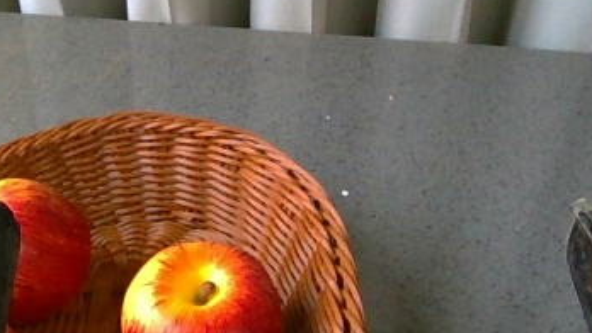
The camera's distance to the wicker basket near (160, 180) comes out to 43.5 centimeters.
Counting only the direction the gripper points, the red apple near (201, 311) is ahead of the jaw tips by 12.6 centimeters.
To aim the arm at the red apple near (201, 311), jog it 1.9 centimeters left and 16.0 centimeters down.
Centering the tool tip on the wicker basket near (160, 180) calls for a sideways translation of 5.0 centimeters left.
